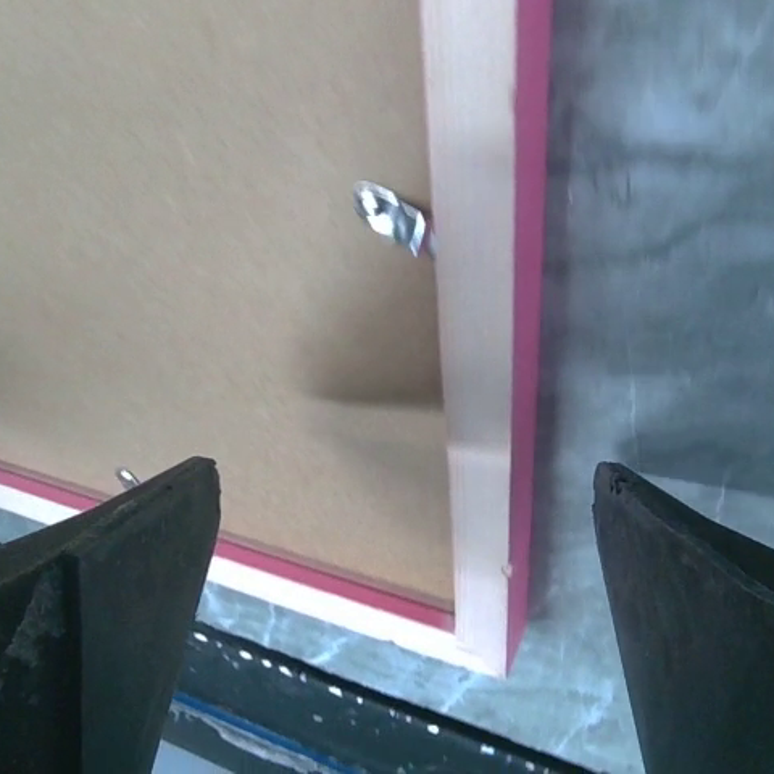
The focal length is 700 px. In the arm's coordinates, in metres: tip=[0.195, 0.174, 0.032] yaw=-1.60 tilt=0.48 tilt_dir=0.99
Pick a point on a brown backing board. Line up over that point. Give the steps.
Brown backing board: at (68, 278)
Spot straight below the gripper: (437, 424)
Error right in the image ≈ -0.105 m
Error up in the image ≈ 0.018 m
Image right, in the arm's axes = (cos(yaw), sin(yaw)) = (cos(-1.60), sin(-1.60)) = (-0.029, -1.000)
Image up, in the arm's axes = (-sin(yaw), cos(yaw)) = (1.000, -0.029)
Move = error right × image right + error up × image up = -0.105 × (-0.029, -1.000) + 0.018 × (1.000, -0.029) = (0.021, 0.104) m
New position = tip + move = (0.195, 0.174) + (0.021, 0.104) = (0.216, 0.278) m
Distance to move = √(0.021² + 0.104²) = 0.106 m
Lined up before moving (within 0.02 m)? 0.106 ≥ 0.02, so no
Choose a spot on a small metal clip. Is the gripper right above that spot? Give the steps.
Small metal clip: at (391, 216)
Spot straight below the gripper: (437, 424)
Error right in the image ≈ -0.009 m
Error up in the image ≈ 0.050 m
Image right, in the arm's axes = (cos(yaw), sin(yaw)) = (cos(-1.60), sin(-1.60)) = (-0.029, -1.000)
Image up, in the arm's axes = (-sin(yaw), cos(yaw)) = (1.000, -0.029)
Move = error right × image right + error up × image up = -0.009 × (-0.029, -1.000) + 0.050 × (1.000, -0.029) = (0.050, 0.008) m
New position = tip + move = (0.195, 0.174) + (0.050, 0.008) = (0.245, 0.182) m
Distance to move = √(0.050² + 0.008²) = 0.051 m
Lined up (within 0.02 m)? 0.051 ≥ 0.02, so no
